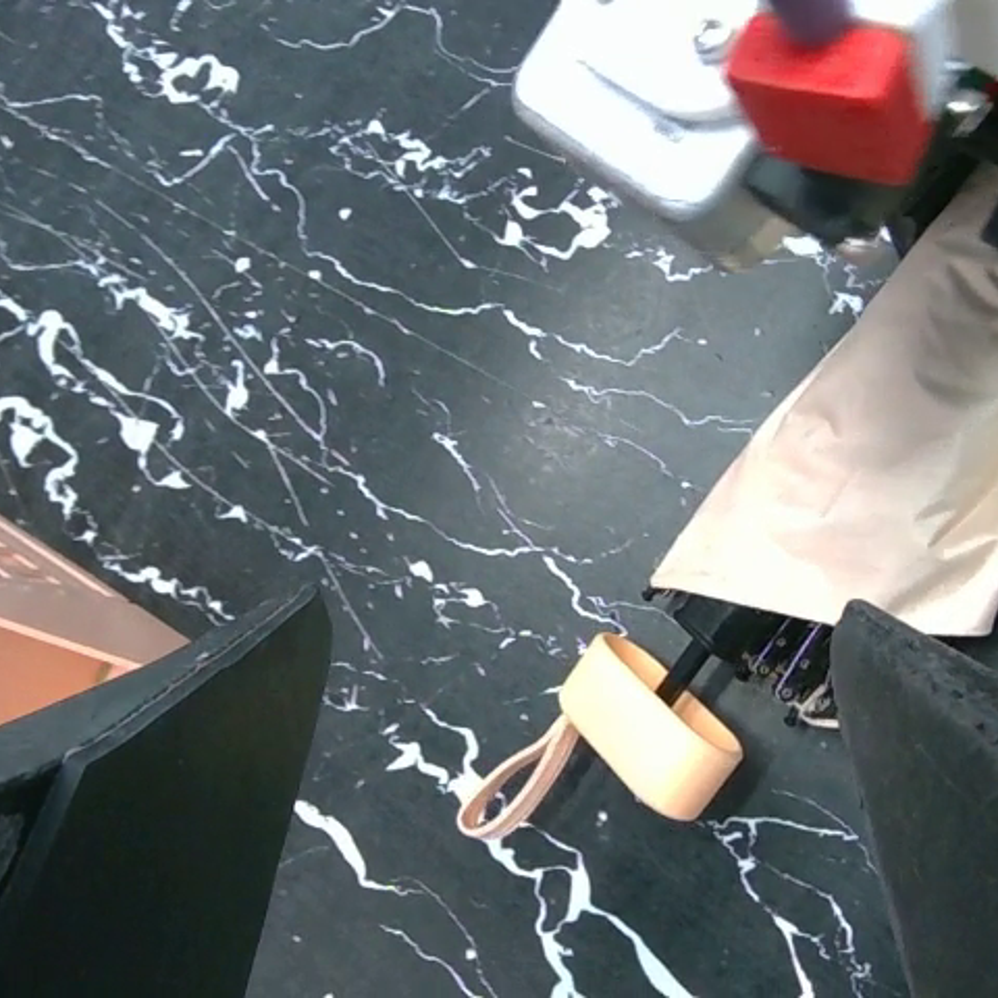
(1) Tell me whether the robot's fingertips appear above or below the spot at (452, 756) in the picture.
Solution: Above
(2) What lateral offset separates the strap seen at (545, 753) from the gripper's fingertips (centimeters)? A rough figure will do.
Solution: Left: 1 cm
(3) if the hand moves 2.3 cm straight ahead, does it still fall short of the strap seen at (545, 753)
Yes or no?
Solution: Yes
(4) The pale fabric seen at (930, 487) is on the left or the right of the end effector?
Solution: Right
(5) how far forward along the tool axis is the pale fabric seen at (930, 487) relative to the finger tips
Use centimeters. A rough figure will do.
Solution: 6 cm
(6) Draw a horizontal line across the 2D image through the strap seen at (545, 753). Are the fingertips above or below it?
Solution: Above
